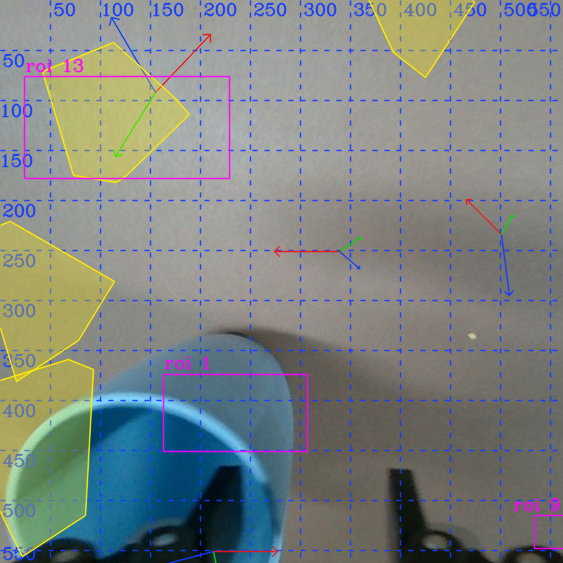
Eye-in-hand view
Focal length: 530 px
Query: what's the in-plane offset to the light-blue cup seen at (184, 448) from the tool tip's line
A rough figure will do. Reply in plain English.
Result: Move 6 cm left and 0 cm up to align with the light-blue cup seen at (184, 448).
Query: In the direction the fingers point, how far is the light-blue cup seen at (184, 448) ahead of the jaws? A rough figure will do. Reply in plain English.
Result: 6 cm from the fingertips.
